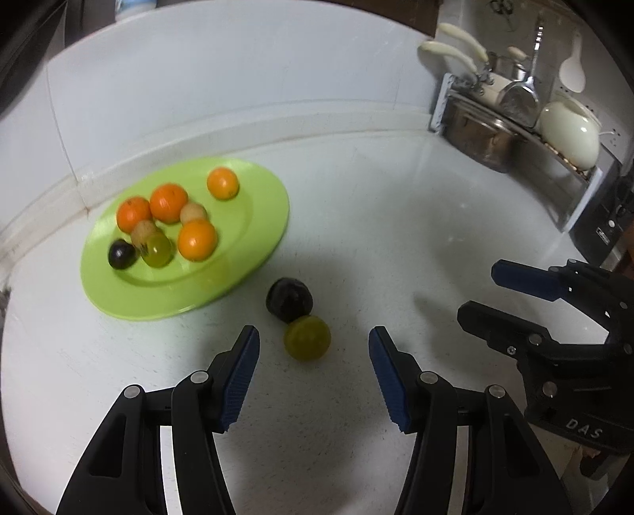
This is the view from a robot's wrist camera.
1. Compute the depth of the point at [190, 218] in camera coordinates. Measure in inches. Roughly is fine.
I'd say 7 inches.
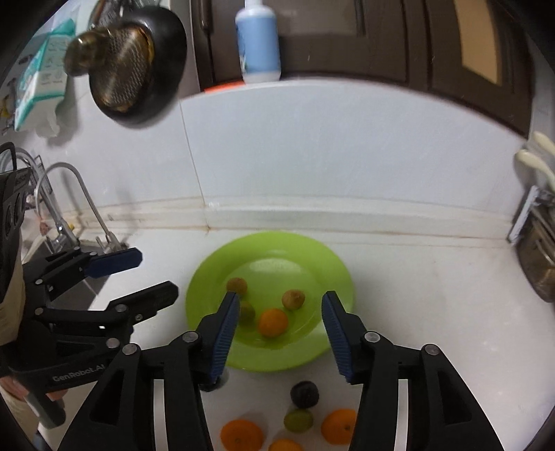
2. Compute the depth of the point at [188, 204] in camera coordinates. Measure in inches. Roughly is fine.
I'd say 15 inches.
